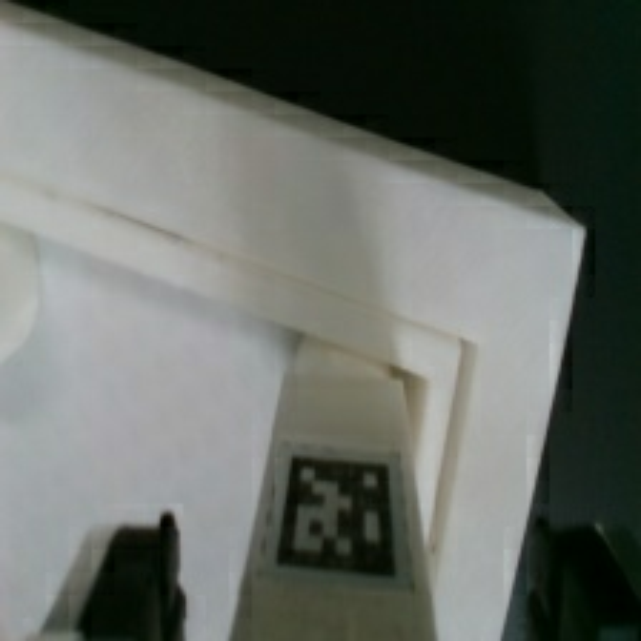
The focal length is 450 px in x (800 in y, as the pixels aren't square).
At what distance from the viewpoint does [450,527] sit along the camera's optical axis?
120 mm

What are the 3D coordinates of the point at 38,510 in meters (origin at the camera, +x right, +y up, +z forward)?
(-0.100, -0.038, 0.158)

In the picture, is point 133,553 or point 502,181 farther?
point 502,181

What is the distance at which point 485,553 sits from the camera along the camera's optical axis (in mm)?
121

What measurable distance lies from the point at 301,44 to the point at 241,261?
0.134 feet

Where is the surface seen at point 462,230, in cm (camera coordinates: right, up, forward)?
(3.2, 1.1, 10.6)

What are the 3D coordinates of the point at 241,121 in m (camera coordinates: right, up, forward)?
(-0.019, 0.025, 0.105)

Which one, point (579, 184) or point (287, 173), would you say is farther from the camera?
point (579, 184)

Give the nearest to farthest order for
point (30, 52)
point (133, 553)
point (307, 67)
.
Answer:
point (133, 553) → point (30, 52) → point (307, 67)

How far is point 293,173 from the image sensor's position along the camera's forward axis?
0.106m

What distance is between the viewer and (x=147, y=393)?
0.482 feet

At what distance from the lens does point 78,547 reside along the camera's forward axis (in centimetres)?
16.0

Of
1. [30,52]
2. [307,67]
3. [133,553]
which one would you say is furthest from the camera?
[307,67]

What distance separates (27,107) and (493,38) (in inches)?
4.64

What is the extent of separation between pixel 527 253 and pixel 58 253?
5.28 inches

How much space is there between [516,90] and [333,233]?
0.058m

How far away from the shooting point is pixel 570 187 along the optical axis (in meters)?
0.128

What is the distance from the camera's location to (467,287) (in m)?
0.108

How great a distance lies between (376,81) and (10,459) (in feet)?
0.464

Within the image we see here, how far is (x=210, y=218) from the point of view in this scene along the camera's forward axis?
0.109 meters

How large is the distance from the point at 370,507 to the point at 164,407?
0.087m

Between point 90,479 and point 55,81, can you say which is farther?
point 90,479

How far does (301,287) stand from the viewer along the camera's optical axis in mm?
111
